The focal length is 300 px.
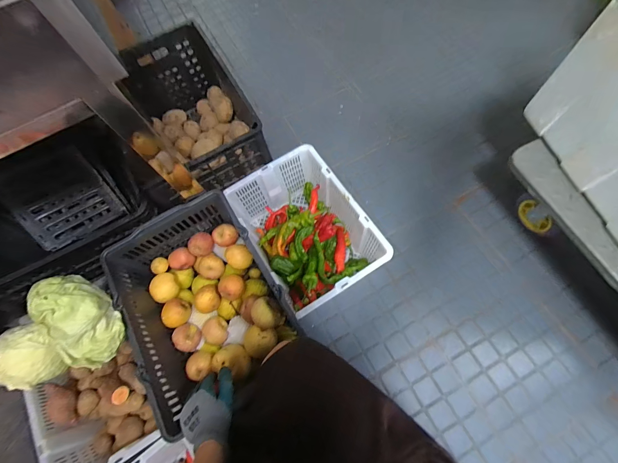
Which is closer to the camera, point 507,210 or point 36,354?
point 36,354

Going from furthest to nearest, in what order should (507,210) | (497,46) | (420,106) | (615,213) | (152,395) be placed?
(497,46) > (420,106) > (507,210) > (615,213) > (152,395)

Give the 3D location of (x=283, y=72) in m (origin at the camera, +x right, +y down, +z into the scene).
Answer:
(-0.107, -0.668, 1.240)

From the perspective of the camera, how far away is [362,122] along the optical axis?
1.067m

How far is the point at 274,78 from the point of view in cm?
121.6

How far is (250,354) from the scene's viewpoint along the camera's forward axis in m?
0.685

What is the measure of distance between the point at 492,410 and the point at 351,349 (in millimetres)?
361

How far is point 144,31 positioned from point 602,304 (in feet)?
6.319

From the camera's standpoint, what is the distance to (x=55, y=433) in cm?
62.2

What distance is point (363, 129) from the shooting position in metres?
1.058

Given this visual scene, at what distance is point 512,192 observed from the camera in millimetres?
928

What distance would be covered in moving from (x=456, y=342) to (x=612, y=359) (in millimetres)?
380

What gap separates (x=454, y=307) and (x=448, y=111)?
694mm

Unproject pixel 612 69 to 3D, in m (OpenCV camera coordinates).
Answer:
(0.566, -0.302, 0.551)

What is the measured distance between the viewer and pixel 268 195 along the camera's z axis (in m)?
0.901

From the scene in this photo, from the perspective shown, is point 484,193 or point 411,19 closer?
point 484,193

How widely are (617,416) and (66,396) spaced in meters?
1.276

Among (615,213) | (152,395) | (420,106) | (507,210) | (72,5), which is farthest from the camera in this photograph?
(420,106)

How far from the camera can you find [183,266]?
0.813 metres

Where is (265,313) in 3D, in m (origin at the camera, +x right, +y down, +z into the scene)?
(-0.098, 0.187, 0.674)

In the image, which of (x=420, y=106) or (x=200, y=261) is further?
(x=420, y=106)

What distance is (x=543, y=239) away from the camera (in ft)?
2.914

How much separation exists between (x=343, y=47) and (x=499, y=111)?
2.266 ft
